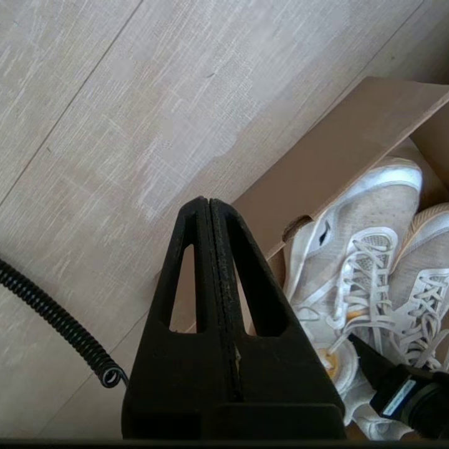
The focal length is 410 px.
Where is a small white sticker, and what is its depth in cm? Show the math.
Pixel: (410, 382)
Opposite edges: (384, 416), (412, 379)
Size in pixels = sqrt((412 - 384)**2 + (416 - 379)**2) = 46 px
Physical size ~ 4.5 cm
Distance = focal length * physical size / size in pixels = 410 * 4.5 / 46 = 40.1 cm
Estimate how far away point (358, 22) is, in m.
0.397
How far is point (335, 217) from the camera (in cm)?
40.0
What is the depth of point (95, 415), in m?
0.516
